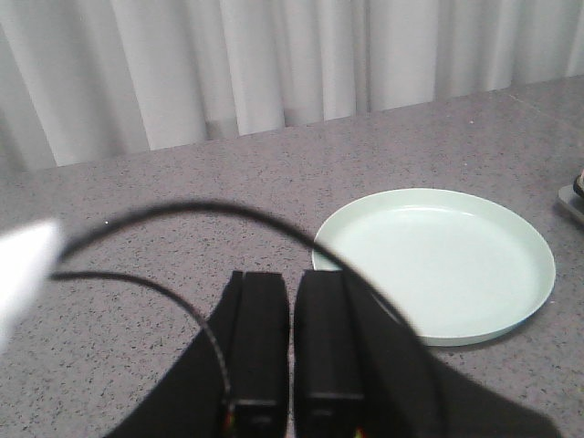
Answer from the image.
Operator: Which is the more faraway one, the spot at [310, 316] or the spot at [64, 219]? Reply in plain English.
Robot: The spot at [64, 219], it's more distant.
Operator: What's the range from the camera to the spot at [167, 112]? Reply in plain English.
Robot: Around 62.7 cm.
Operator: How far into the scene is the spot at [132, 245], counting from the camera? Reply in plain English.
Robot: I'd estimate 44.9 cm.
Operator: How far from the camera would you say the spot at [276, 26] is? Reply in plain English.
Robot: About 62.7 cm from the camera.
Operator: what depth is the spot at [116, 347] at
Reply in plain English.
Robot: Depth: 33.9 cm.
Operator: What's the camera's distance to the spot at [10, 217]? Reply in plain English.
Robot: I'd say 52.5 cm.
